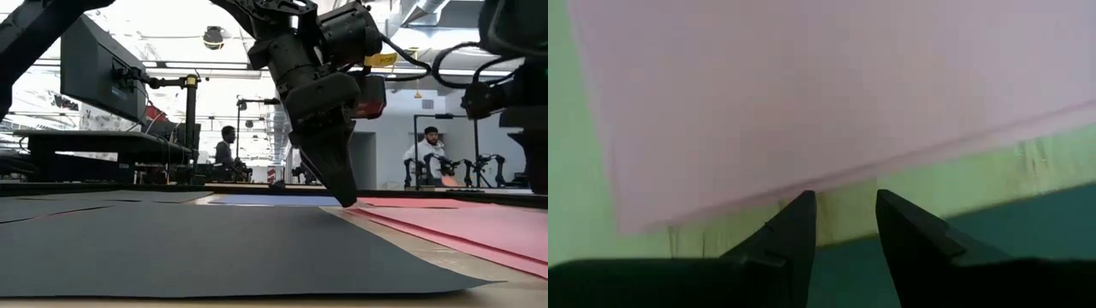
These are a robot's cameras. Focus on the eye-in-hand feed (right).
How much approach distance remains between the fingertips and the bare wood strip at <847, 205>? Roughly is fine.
roughly 1 centimetre

